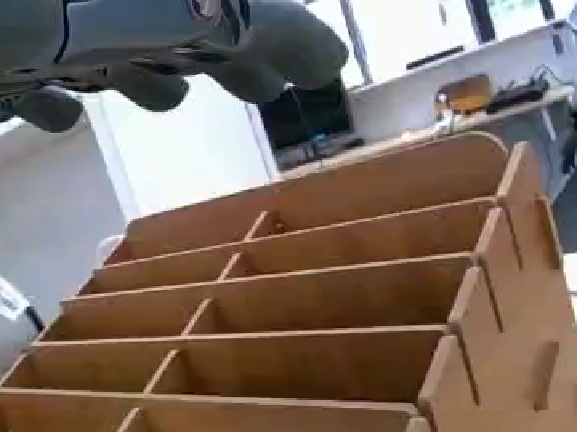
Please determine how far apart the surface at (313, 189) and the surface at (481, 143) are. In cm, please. Roughly 7.0 cm.
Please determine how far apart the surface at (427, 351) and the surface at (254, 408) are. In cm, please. Roughly 5.0 cm.
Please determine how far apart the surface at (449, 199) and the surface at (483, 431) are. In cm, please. Roughly 9.3 cm.
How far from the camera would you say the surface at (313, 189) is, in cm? Roughly 29.1 cm.
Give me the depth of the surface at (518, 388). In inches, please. Roughly 8.2 in.
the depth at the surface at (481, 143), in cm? Roughly 24.7 cm.
